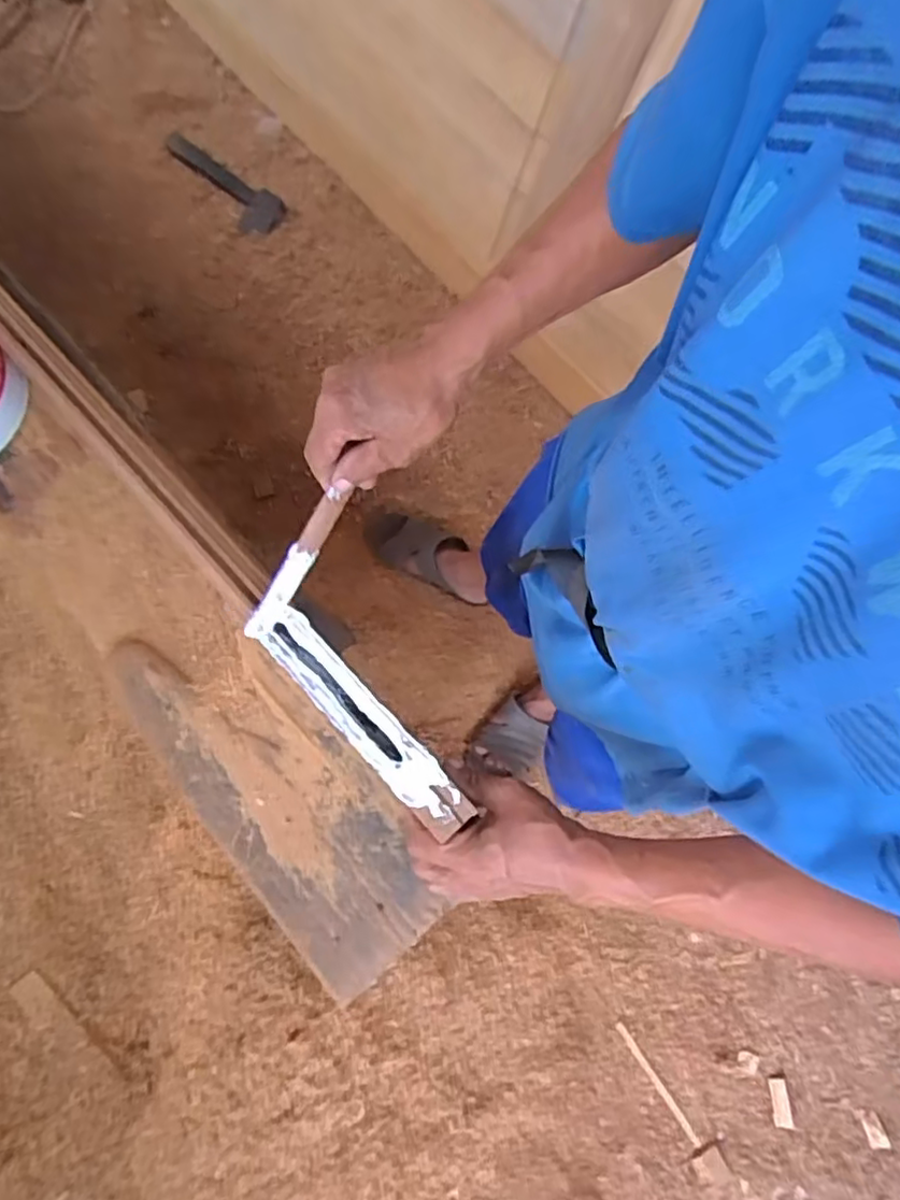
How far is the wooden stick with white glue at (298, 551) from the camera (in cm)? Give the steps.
Opposite edges: (344, 482), (254, 638)
True span across the view ≈ 13.9 cm
Span in pixels = √((344 - 254)² + (638 - 482)²) = 180 px
Focal length ≈ 690 px
Distance = focal length · true span / span in pixels = 690 · 13.9 / 180 = 53.3 cm
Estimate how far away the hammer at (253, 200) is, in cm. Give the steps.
Opposite edges: (166, 143), (285, 218)
True span across the view ≈ 32.1 cm
Span in pixels = √((285 - 166)² + (218 - 143)²) = 141 px
Distance = focal length · true span / span in pixels = 690 · 32.1 / 141 = 157.1 cm
